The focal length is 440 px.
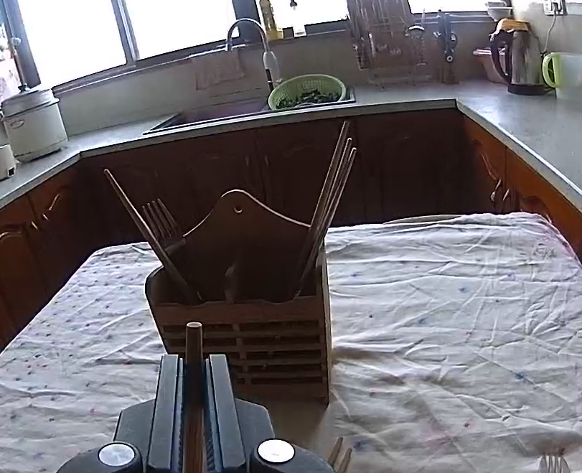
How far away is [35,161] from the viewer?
1590mm

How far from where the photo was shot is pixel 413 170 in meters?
1.467

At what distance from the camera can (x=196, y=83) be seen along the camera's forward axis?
77.44 inches

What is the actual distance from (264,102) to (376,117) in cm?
58.0

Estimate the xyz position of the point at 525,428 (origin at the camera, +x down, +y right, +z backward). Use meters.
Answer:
(0.154, 0.209, -0.313)

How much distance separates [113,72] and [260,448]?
239.7 cm

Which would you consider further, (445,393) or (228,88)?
(228,88)

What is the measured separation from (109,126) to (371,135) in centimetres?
138.5

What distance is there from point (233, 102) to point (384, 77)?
2.279 ft

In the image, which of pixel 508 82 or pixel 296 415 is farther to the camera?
pixel 508 82

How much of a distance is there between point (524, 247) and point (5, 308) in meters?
1.358

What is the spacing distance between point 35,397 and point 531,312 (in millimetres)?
568

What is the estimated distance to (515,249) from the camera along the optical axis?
0.568 metres

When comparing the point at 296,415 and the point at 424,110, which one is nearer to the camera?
the point at 296,415

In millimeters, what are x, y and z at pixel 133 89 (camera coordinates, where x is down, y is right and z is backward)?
(-749, -758, -2030)

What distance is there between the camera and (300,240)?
15.08 inches

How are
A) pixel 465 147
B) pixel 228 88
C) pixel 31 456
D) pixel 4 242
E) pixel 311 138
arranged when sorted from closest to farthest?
pixel 31 456 → pixel 4 242 → pixel 465 147 → pixel 311 138 → pixel 228 88

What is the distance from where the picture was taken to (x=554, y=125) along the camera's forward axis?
3.098 feet

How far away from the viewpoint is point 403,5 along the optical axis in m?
1.634

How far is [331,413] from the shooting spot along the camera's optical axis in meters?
0.372

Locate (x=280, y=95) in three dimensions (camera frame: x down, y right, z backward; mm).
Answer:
(-573, -27, -1745)

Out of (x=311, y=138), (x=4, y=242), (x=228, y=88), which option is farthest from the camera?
(x=228, y=88)

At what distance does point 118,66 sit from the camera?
6.986 feet
